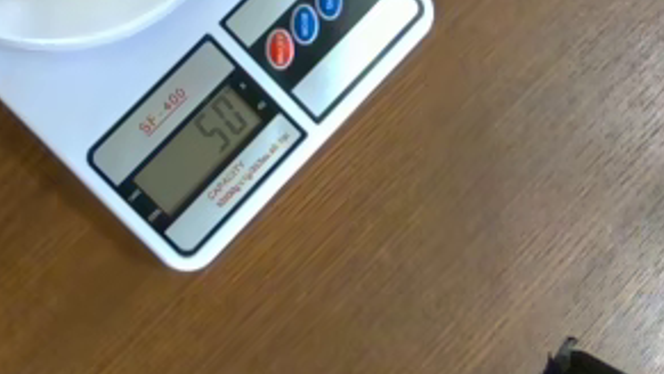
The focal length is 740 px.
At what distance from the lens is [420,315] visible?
12.35 inches

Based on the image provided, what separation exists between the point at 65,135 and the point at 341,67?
11.1 centimetres

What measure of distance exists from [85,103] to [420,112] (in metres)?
0.14

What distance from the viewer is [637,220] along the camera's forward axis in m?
0.34

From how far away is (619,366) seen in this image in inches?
13.06

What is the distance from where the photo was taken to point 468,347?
31.7cm

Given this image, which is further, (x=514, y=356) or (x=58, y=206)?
(x=514, y=356)

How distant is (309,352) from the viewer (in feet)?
0.99

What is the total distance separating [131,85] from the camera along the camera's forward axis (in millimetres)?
271

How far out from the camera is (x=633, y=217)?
339mm

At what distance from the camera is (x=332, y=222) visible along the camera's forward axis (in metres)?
0.31

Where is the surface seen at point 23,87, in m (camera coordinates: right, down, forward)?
(-0.115, -0.037, 0.261)

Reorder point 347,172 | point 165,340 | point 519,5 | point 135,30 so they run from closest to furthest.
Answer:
point 135,30
point 165,340
point 347,172
point 519,5

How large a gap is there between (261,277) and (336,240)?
1.34 inches

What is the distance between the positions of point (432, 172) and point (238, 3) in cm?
10.7

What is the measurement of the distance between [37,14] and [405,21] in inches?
5.72

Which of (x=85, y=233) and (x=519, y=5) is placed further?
(x=519, y=5)

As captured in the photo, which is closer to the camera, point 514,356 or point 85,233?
point 85,233

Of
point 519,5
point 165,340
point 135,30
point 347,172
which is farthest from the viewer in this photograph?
point 519,5

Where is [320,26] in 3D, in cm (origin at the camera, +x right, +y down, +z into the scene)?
(-0.5, -6.4, 29.5)

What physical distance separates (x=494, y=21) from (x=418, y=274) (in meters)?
0.12

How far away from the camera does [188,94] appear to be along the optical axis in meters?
0.28

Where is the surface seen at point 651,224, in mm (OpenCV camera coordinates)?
(132, 15, 341)
